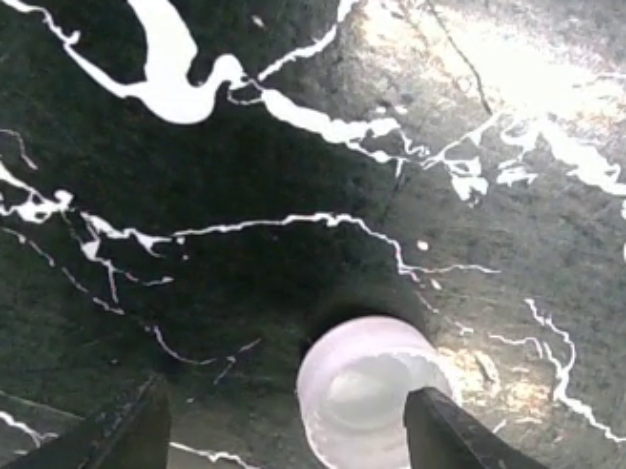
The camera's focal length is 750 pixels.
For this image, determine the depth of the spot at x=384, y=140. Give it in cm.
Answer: The depth is 14.5 cm.
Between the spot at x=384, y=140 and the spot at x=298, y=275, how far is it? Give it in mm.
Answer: Close to 32 mm.
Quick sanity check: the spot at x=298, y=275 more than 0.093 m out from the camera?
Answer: yes
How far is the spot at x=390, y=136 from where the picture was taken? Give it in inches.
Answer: Maybe 5.7 in.
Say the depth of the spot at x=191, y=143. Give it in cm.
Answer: The camera is 14.3 cm from the spot at x=191, y=143.
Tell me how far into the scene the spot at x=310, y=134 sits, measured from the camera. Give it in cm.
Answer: Its depth is about 14.4 cm.
